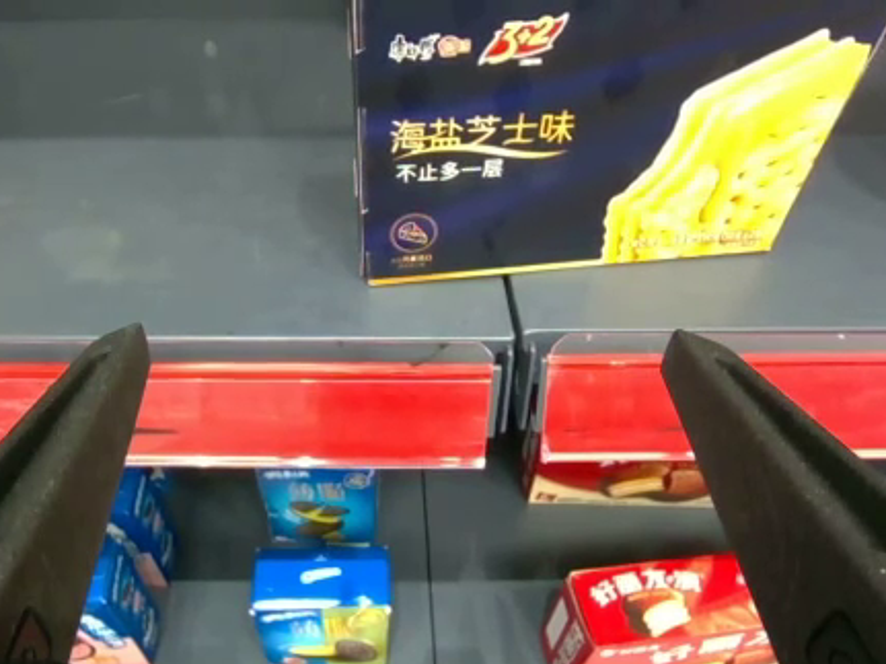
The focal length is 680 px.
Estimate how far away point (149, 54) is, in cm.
39.1
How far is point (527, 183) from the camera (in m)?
0.232
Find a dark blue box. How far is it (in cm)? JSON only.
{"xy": [611, 124], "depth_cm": 21.9}
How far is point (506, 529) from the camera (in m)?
0.624
